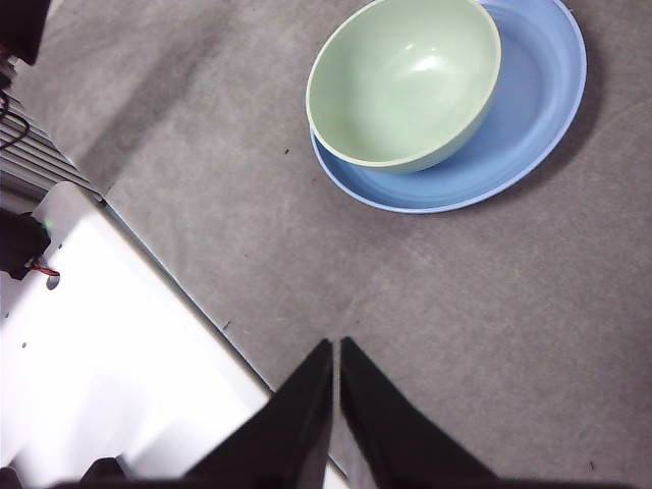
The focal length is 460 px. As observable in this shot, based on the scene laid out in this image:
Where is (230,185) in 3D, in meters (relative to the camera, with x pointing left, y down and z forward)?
(0.094, -0.052, 0.419)

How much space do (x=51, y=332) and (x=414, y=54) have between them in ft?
1.388

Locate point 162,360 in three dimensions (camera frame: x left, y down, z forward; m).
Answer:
(0.144, 0.099, 0.388)

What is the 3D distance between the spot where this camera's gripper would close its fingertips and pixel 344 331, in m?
0.214

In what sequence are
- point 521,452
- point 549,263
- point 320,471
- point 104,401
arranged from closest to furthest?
point 320,471 → point 521,452 → point 549,263 → point 104,401

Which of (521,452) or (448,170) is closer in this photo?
(521,452)

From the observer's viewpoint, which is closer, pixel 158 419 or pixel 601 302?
pixel 601 302

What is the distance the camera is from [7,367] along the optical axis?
0.463 metres

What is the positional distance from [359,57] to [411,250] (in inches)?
6.32

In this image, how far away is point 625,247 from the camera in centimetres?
27.7

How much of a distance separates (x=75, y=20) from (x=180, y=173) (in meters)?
0.341

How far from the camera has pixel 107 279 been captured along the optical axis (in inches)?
17.39

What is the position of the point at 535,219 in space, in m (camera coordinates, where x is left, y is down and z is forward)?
(-0.132, -0.016, 0.303)

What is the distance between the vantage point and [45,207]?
51.4cm

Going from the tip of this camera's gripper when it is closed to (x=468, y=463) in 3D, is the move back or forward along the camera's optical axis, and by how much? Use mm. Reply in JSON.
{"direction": "back", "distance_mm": 54}

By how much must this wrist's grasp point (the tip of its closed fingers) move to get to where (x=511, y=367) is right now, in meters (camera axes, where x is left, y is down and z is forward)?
(-0.108, 0.047, 0.160)

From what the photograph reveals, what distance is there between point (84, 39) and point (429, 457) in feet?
2.244

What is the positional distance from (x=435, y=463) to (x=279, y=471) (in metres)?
0.023

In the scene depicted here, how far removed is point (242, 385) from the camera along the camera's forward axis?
0.351 metres

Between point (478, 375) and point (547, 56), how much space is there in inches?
9.01

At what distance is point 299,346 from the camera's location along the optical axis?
1.129 feet

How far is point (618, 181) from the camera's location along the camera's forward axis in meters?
0.289

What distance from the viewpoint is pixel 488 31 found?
0.961ft

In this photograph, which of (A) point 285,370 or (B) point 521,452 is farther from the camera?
(A) point 285,370

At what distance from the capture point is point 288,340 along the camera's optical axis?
1.145 feet

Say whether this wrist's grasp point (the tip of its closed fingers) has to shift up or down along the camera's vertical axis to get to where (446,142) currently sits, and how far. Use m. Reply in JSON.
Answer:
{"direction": "up", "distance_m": 0.092}

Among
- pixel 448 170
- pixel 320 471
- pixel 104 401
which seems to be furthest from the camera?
pixel 104 401
